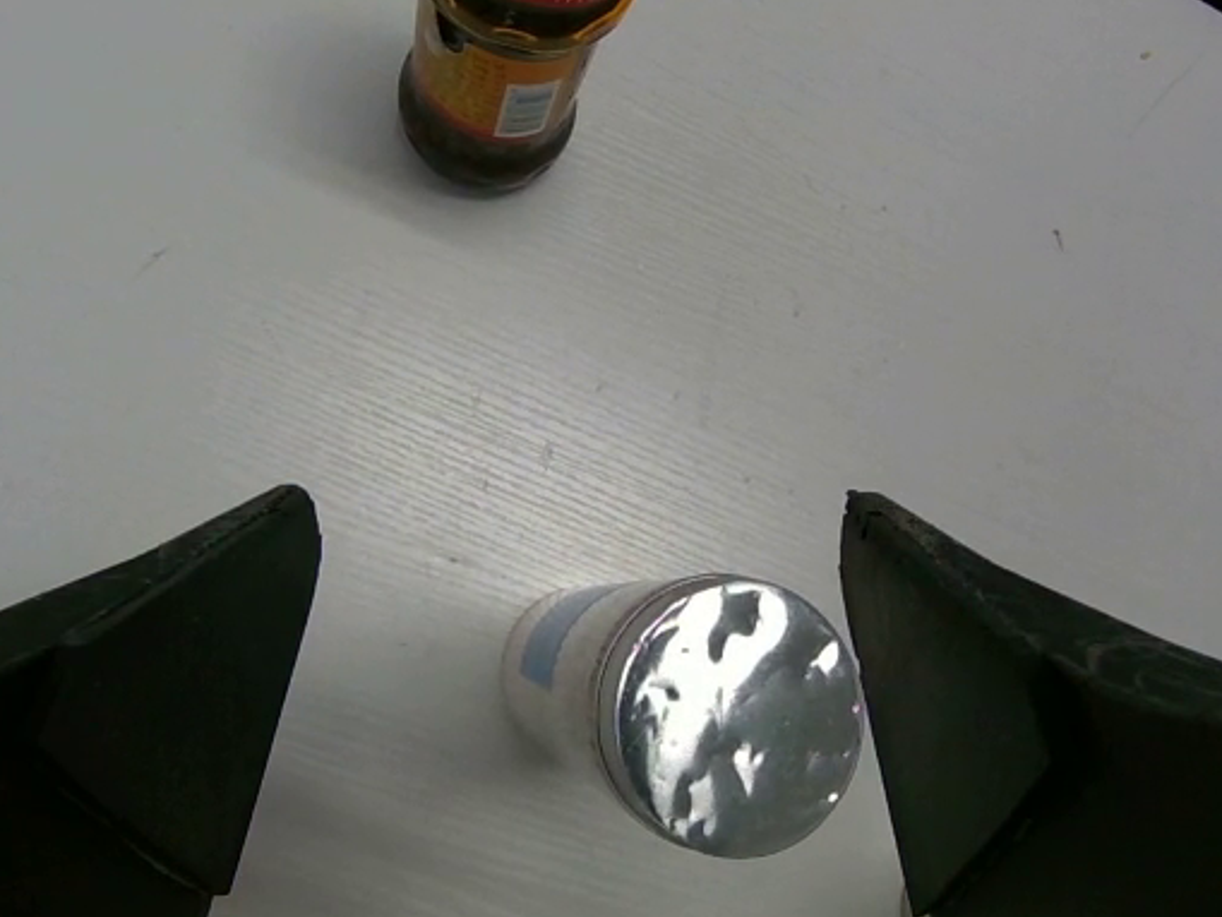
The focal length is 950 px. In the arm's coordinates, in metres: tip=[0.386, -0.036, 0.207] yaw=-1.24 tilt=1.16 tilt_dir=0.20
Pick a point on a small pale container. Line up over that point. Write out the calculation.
Small pale container: pixel (704, 694)
Spot straight below the gripper: (435, 587)
Offset right in the image ≈ 0.039 m
Offset up in the image ≈ -0.030 m
Image right, in the arm's axes = (cos(yaw), sin(yaw)) = (cos(-1.24), sin(-1.24)) = (0.325, -0.946)
Image up, in the arm's axes = (-sin(yaw), cos(yaw)) = (0.946, 0.325)
Move = offset right · image right + offset up · image up = 0.039 · (0.325, -0.946) + (-0.030) · (0.946, 0.325) = (-0.016, -0.047) m
New position = tip + move = (0.386, -0.036) + (-0.016, -0.047) = (0.370, -0.083) m
Length of the move = √((-0.016)² + (-0.047)²) = 0.050 m
Already lined up (within 0.02 m)? 0.050 ≥ 0.02, so no
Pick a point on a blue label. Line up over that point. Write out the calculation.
Blue label: pixel (538, 661)
Spot straight below the gripper: (435, 587)
Offset right in the image ≈ 0.022 m
Offset up in the image ≈ -0.025 m
Image right, in the arm's axes = (cos(yaw), sin(yaw)) = (cos(-1.24), sin(-1.24)) = (0.325, -0.946)
Image up, in the arm's axes = (-sin(yaw), cos(yaw)) = (0.946, 0.325)
Move = offset right · image right + offset up · image up = 0.022 · (0.325, -0.946) + (-0.025) · (0.946, 0.325) = (-0.017, -0.029) m
New position = tip + move = (0.386, -0.036) + (-0.017, -0.029) = (0.369, -0.065) m
Length of the move = √((-0.017)² + (-0.029)²) = 0.034 m
Already lined up (within 0.02 m)? 0.034 ≥ 0.02, so no
